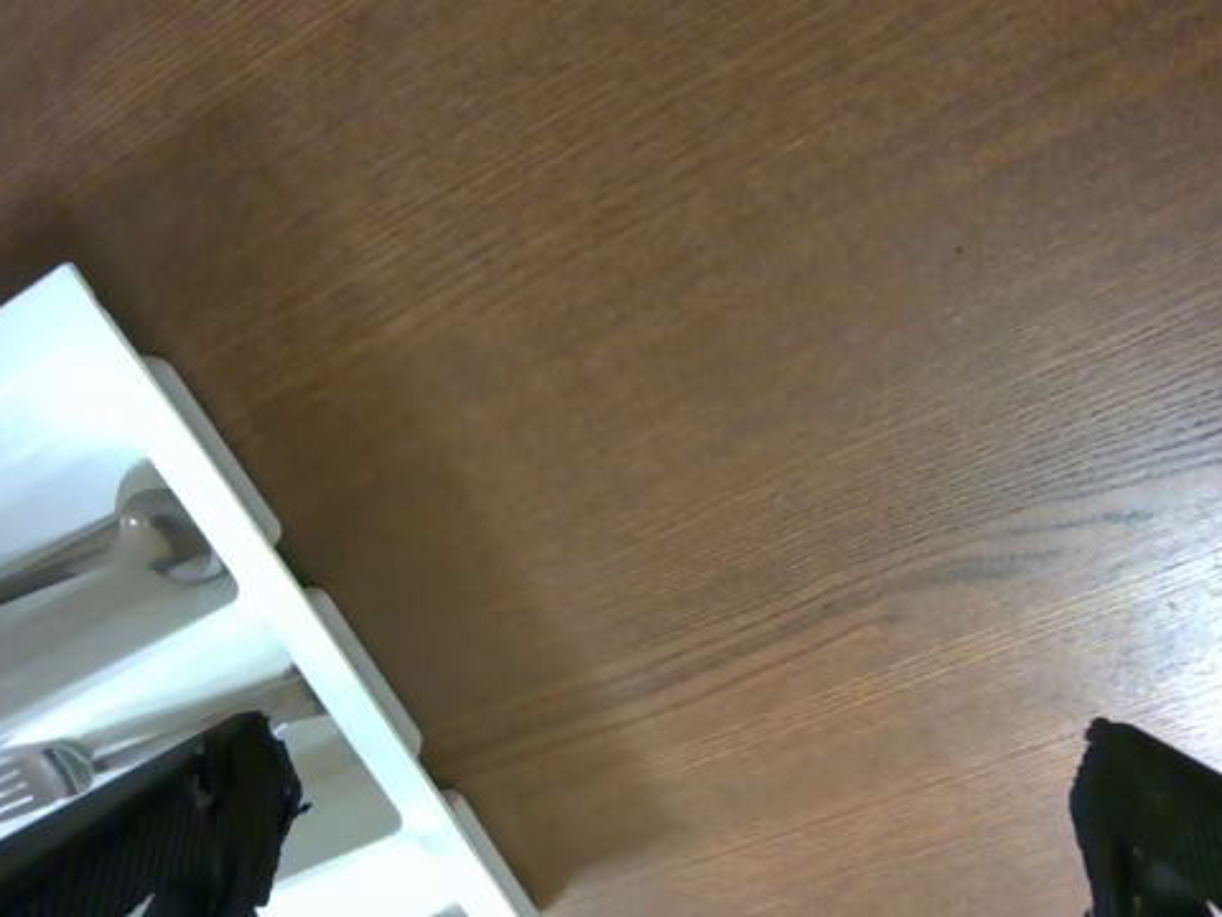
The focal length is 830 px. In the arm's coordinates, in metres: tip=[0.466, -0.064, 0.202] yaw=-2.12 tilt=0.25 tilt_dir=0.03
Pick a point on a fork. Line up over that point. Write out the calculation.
Fork: at (49, 773)
Where the gripper would land: (760, 427)
Error right in the picture ≈ -0.284 m
Error up in the picture ≈ -0.147 m
Picture right, in the arm's axes = (cos(yaw), sin(yaw)) = (cos(-2.12), sin(-2.12)) = (-0.522, -0.853)
Picture up, in the arm's axes = (-sin(yaw), cos(yaw)) = (0.853, -0.522)
Move = error right × picture right + error up × picture up = -0.284 × (-0.522, -0.853) + (-0.147) × (0.853, -0.522) = (0.023, 0.319) m
Target = tip + move = (0.466, -0.064) + (0.023, 0.319) = (0.489, 0.255) m
Length of the move = √(0.023² + 0.319²) = 0.320 m
Lined up already (within 0.02 m)? 0.320 ≥ 0.02, so no
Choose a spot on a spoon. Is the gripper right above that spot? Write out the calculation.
Spoon: at (151, 538)
Where the gripper would land: (760, 427)
Error right in the picture ≈ -0.233 m
Error up in the picture ≈ -0.048 m
Picture right, in the arm's axes = (cos(yaw), sin(yaw)) = (cos(-2.12), sin(-2.12)) = (-0.522, -0.853)
Picture up, in the arm's axes = (-sin(yaw), cos(yaw)) = (0.853, -0.522)
Move = error right × picture right + error up × picture up = -0.233 × (-0.522, -0.853) + (-0.048) × (0.853, -0.522) = (0.081, 0.224) m
Target = tip + move = (0.466, -0.064) + (0.081, 0.224) = (0.547, 0.160) m
Length of the move = √(0.081² + 0.224²) = 0.238 m
Lined up (within 0.02 m)? 0.238 ≥ 0.02, so no
